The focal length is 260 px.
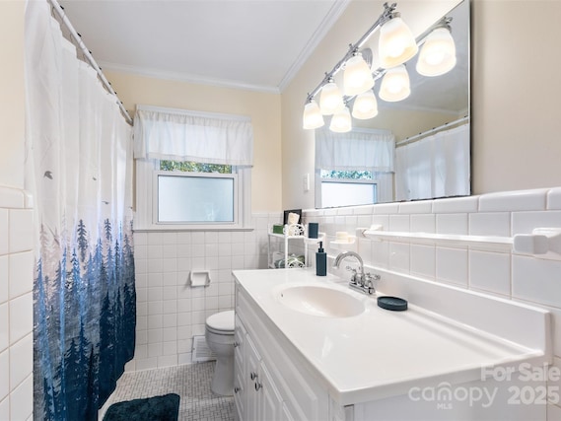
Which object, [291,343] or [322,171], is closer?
[291,343]

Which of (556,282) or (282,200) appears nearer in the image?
(556,282)

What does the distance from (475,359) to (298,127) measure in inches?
70.1

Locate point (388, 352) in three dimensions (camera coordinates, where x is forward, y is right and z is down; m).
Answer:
(0.64, 0.26, 0.34)

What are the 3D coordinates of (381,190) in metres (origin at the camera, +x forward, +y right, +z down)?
(1.20, 0.45, -0.09)

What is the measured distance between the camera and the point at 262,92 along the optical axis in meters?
2.38

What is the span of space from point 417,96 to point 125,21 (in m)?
1.72

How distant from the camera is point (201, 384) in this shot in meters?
1.86

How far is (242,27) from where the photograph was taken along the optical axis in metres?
1.64

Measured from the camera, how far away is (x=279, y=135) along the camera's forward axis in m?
2.44

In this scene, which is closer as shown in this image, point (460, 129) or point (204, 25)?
point (460, 129)

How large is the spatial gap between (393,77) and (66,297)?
5.28 ft

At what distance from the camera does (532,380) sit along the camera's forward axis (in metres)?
0.64

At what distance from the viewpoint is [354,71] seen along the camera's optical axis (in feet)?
3.86

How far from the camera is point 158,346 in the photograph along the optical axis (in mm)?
2032

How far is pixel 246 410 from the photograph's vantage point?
1.16 metres

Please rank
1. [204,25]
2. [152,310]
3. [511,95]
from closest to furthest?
[511,95] → [204,25] → [152,310]

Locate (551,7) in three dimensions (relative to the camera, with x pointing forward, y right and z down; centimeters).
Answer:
(67, 65, -49)

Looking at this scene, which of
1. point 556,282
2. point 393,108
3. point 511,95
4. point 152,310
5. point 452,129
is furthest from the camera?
point 152,310

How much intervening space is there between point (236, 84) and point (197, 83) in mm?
329

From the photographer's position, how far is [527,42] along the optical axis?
71cm

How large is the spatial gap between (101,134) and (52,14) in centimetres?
55

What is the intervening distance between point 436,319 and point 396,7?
4.01 ft
